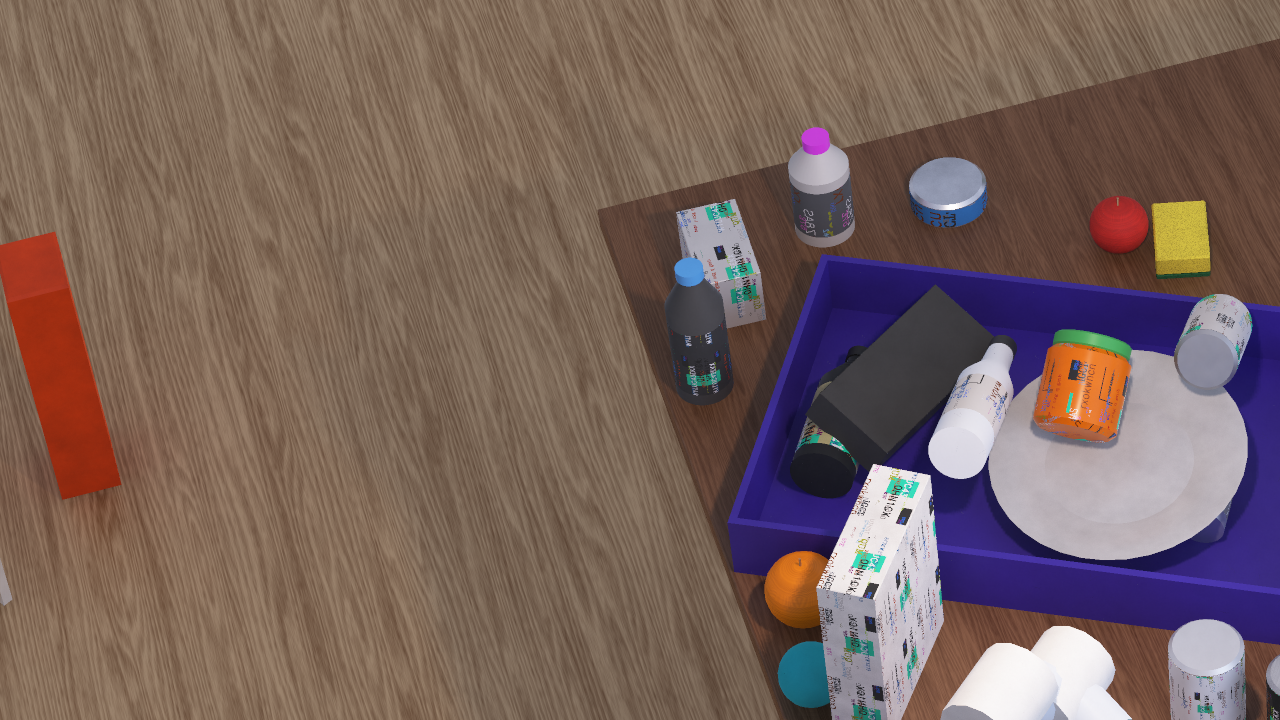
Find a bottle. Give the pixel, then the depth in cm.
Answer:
[821,191], 516.4 cm

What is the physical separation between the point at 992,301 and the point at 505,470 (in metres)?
1.180

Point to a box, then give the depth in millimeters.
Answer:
(881, 597), 4578 millimeters

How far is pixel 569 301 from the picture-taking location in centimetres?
630.8

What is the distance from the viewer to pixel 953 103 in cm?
650.3

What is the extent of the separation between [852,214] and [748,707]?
0.810 meters

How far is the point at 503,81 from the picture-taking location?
6635 mm

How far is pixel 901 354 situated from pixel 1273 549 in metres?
0.440

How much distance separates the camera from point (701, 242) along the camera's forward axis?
202.53 inches

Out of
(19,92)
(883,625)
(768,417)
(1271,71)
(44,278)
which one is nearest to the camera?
(883,625)

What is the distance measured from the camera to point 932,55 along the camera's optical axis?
6.577 m

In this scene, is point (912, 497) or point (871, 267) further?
point (871, 267)

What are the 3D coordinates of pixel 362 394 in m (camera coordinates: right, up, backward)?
(-0.365, -0.045, -6.226)

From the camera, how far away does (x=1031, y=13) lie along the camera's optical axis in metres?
6.617

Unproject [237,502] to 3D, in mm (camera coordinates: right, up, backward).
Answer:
(-519, -184, -6111)

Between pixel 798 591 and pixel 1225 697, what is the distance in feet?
1.484

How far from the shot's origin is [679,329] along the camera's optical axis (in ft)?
16.393

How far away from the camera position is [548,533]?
6.013 meters
